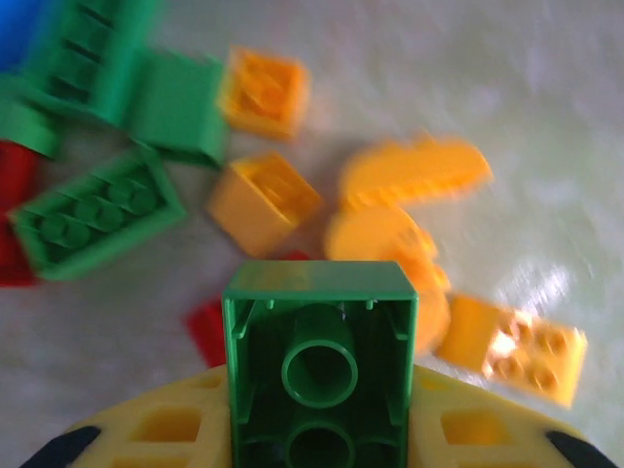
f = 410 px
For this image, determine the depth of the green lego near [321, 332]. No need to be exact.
Close to 3 in.

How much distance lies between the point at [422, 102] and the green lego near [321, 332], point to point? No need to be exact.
Best guess: 7 in.

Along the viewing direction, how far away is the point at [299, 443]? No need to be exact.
I'd say 3 in.

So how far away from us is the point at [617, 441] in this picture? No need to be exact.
Estimated at 7 in.

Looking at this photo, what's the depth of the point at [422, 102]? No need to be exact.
The camera is 8 in from the point at [422, 102].

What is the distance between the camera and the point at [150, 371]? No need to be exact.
About 7 in from the camera.

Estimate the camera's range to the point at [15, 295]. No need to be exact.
That's 8 in.

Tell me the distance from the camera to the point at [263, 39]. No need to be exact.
8 in.

